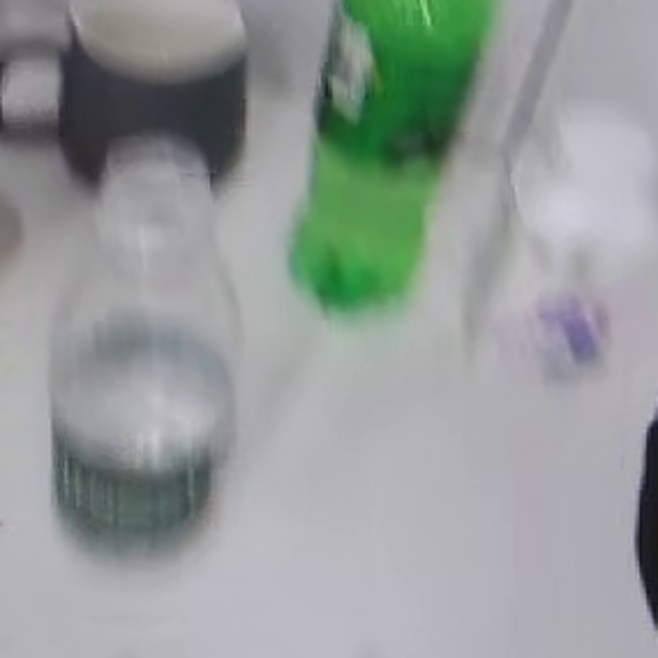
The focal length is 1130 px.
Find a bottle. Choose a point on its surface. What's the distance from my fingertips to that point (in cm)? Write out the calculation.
Where the fingertips would meet: pixel (322, 479), depth: about 12.1 cm
Bottle: pixel (416, 5), depth: about 38.9 cm
Forward = object depth - fingertip depth = 38.9 - 12.1 = 26.8 cm
Right of the fingertips: about 3.0 cm
Down from the fingertips: about -10.7 cm
Distance = sqrt(forward^2 + right^2 + down^2) = sqrt(26.8^2 + 3.0^2 + (-10.7)^2) = 29.0 cm
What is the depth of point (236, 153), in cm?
53.2
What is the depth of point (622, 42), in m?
0.525
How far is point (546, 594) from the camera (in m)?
0.384
